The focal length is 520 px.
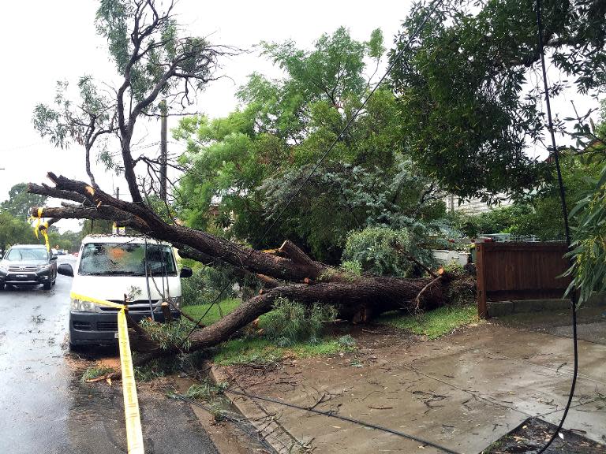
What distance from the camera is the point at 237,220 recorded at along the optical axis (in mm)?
15953

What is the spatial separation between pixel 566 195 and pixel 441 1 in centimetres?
428

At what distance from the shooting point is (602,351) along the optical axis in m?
6.55

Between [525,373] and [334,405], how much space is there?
2.27 meters

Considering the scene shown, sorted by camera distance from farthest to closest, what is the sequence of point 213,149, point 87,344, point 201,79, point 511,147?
point 213,149, point 201,79, point 87,344, point 511,147

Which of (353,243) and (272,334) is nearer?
(272,334)

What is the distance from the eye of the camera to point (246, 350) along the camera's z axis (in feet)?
26.1

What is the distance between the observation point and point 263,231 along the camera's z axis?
1577 cm

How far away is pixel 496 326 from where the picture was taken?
815 cm

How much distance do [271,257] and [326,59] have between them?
13310 mm

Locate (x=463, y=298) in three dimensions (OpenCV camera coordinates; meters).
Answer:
(2.94, 1.31, 9.58)

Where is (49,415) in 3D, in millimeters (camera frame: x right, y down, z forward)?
(-2717, 2024, 5609)

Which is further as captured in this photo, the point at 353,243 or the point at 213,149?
the point at 213,149

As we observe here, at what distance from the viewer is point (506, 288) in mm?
8883

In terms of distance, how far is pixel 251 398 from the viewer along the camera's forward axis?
6035mm

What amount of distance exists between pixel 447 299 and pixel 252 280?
3607mm

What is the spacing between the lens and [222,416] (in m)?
5.60

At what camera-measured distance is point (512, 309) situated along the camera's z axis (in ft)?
28.8

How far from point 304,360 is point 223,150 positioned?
1125cm

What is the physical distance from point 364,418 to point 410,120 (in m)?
4.23

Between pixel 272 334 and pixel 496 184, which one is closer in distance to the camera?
pixel 496 184

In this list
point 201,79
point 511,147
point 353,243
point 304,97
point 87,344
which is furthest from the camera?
point 304,97

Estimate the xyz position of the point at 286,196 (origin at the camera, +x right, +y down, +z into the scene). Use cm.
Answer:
(-39, -72, 1247)
